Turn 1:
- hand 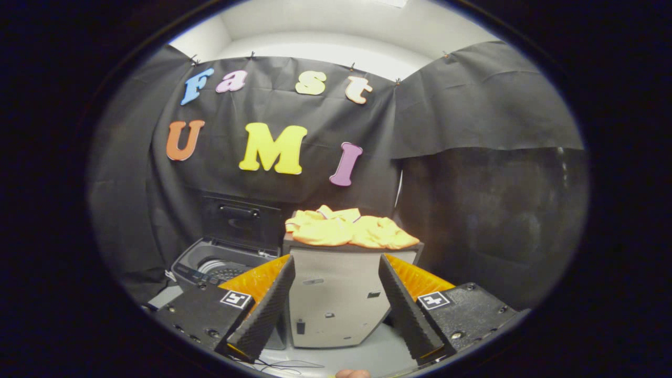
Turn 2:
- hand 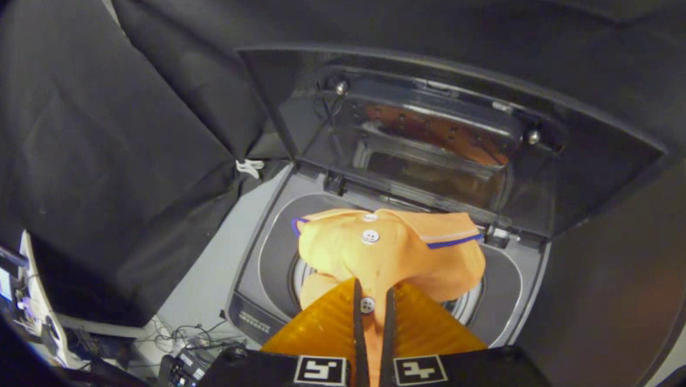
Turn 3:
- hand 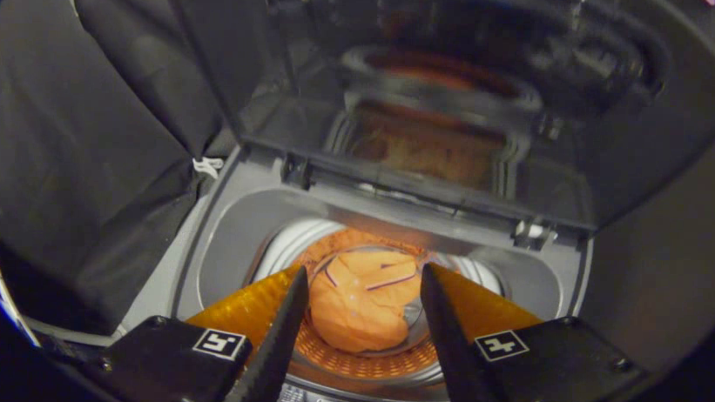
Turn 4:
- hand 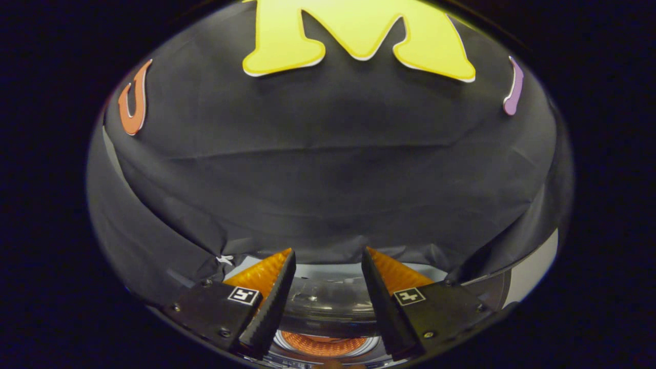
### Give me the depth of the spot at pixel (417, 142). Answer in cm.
27.1

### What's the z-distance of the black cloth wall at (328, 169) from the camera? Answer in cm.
33.7

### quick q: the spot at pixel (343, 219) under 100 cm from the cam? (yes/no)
Yes

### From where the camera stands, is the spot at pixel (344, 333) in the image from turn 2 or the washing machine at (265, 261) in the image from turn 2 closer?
spot at pixel (344, 333) in the image from turn 2

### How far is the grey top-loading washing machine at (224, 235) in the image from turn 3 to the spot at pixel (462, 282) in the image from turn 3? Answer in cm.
21.0

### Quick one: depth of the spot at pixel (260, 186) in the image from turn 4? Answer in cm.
39.4

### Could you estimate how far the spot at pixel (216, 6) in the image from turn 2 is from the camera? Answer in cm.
48.0

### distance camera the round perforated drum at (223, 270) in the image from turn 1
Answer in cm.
50.5

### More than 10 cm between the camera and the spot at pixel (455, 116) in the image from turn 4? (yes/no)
Yes

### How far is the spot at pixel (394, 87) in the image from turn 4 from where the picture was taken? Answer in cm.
18.7

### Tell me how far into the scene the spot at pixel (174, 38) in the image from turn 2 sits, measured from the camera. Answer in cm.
61.0

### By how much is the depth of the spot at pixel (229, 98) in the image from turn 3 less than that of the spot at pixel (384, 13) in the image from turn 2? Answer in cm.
20.8

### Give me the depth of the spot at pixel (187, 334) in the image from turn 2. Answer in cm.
91.0

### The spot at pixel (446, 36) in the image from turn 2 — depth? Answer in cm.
40.0

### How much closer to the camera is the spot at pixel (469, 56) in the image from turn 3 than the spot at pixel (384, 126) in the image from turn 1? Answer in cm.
91.2

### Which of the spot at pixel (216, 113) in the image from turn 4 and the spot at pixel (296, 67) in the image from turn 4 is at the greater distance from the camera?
spot at pixel (216, 113) in the image from turn 4

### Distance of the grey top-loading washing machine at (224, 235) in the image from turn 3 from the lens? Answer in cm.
24.3

